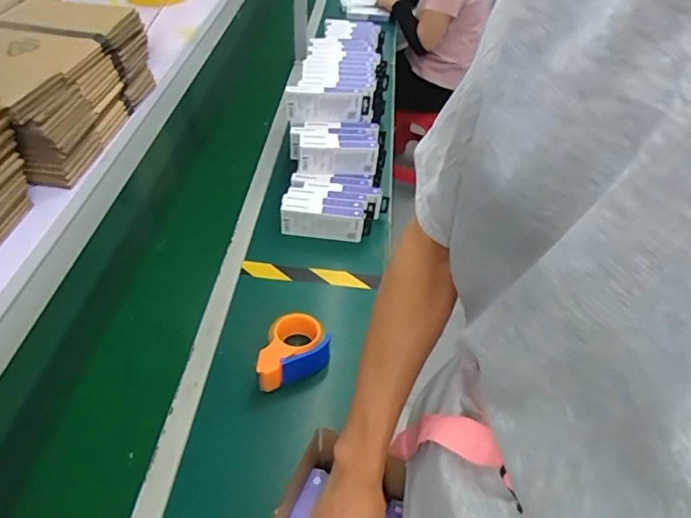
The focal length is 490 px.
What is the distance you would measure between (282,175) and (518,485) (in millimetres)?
981

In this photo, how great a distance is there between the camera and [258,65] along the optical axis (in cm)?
167.4

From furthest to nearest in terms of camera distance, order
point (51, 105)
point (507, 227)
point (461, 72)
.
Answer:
point (461, 72) > point (51, 105) > point (507, 227)

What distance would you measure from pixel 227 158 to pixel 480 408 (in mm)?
1245

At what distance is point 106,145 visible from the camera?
501 millimetres

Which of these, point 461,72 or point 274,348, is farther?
point 461,72

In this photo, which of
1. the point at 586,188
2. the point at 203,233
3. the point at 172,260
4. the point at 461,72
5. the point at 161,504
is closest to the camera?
the point at 586,188

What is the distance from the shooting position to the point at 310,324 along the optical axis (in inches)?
34.39

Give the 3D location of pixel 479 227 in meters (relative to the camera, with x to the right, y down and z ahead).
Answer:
(0.095, -0.023, 0.360)

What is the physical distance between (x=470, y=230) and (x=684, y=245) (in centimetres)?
15.9

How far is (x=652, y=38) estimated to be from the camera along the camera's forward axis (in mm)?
227

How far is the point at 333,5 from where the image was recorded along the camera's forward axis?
210.1cm

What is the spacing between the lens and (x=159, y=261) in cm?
106.9

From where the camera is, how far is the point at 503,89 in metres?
0.323

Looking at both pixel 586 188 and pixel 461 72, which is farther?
pixel 461 72

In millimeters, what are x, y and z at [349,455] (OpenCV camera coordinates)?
(4, 205, 515)

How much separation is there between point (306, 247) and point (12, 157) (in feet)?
2.363

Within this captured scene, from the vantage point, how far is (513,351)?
0.323 m

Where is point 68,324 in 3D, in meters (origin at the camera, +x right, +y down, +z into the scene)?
(-0.484, 0.115, 0.832)

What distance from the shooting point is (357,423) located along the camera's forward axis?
512 mm

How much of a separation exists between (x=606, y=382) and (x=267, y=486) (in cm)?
65.5

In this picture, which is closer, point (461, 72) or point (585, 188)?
point (585, 188)

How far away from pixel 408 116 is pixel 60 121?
228.1 centimetres
